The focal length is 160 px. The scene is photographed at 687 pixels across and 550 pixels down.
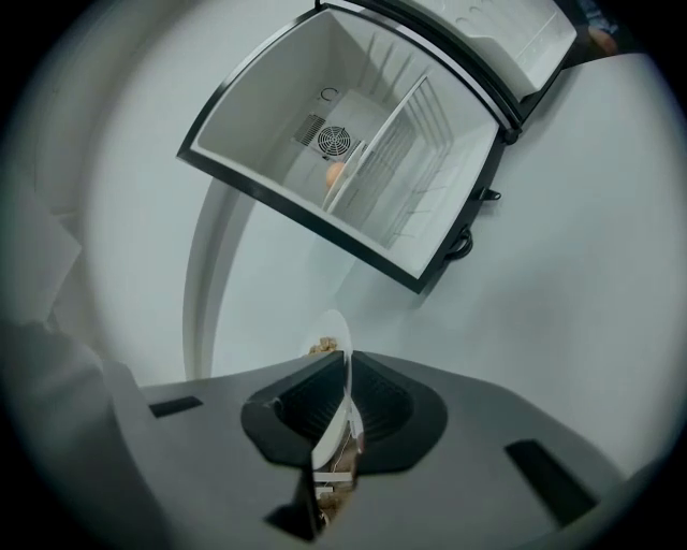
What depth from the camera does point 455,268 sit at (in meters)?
0.265

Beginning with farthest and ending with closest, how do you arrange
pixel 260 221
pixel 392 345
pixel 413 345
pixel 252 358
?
pixel 252 358 > pixel 260 221 > pixel 392 345 > pixel 413 345

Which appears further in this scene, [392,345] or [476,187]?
[392,345]

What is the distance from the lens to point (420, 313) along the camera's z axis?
0.296 m

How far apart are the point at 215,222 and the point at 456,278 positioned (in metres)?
0.963

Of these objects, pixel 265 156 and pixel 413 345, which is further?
pixel 265 156

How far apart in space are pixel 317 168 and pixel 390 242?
10.22 inches

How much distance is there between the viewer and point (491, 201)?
234 millimetres

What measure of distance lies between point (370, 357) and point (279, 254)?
0.771m

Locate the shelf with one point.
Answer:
(375, 150)

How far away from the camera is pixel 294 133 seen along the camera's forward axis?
1.055 ft

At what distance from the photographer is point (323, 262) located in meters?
0.808

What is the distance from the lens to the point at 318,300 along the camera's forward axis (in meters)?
0.872

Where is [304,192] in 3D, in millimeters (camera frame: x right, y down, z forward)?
(-109, -200, 371)

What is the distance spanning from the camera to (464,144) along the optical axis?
0.887ft

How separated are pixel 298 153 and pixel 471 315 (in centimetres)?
49.0

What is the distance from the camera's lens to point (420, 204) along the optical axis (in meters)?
0.343

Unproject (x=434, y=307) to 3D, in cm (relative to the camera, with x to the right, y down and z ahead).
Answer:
(15.5, 6.2, 27.1)
